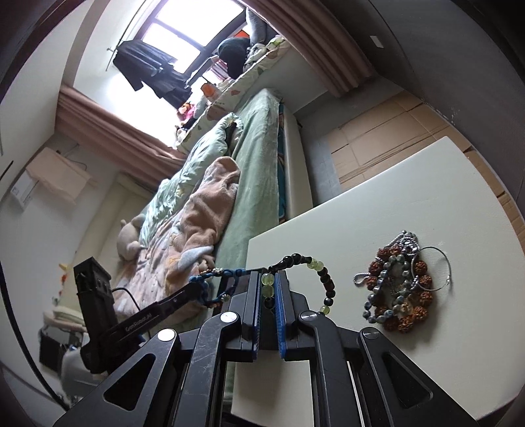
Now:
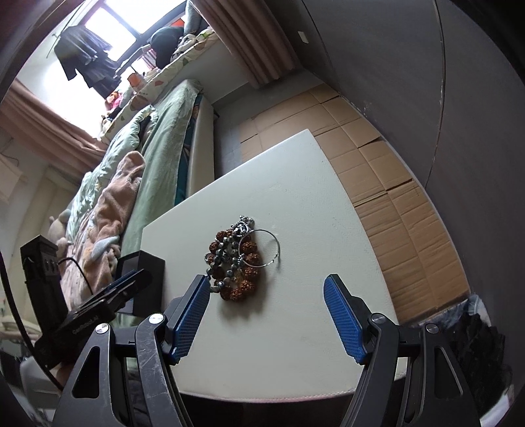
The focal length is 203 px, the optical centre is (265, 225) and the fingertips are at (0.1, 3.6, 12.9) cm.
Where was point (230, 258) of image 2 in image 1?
[396, 280]
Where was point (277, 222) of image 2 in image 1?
[444, 238]
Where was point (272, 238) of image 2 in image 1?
[441, 256]
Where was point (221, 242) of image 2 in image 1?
[386, 262]
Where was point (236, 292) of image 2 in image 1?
[407, 321]
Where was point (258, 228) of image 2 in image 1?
[425, 245]
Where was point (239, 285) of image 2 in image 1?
[407, 312]
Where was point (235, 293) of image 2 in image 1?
[406, 323]
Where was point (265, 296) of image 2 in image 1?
[436, 324]
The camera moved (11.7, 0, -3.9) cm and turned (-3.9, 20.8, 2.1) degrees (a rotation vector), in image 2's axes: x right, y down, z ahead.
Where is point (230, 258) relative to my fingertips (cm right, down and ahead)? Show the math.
Match in image 1: (396, 280)
Lens distortion: too large to triangulate
Estimated depth ≈ 26.4 cm
Right of the camera = (x − centre x) × depth ÷ focal length = (230 − 265) × 26.4 ÷ 203 = -4.6 cm
Down from the camera = (y − centre y) × depth ÷ focal length = (258 − 225) × 26.4 ÷ 203 = 4.3 cm
Offset = (right, down, depth) − fingertips = (-4.6, 4.3, 26.4) − (0.1, 3.6, 12.9) = (-4.7, 0.7, 13.5) cm
Between the fingers? no
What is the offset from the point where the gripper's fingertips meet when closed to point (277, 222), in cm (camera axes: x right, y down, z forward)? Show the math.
Match in image 1: (444, 238)
Lens distortion: too large to triangulate
Estimated depth ≈ 26.1 cm
Right of the camera = (x − centre x) × depth ÷ focal length = (277 − 265) × 26.1 ÷ 203 = 1.5 cm
Down from the camera = (y − centre y) × depth ÷ focal length = (222 − 225) × 26.1 ÷ 203 = -0.4 cm
Offset = (right, down, depth) − fingertips = (1.5, -0.4, 26.1) − (0.1, 3.6, 12.9) = (1.4, -4.0, 13.2) cm
Between the fingers? no
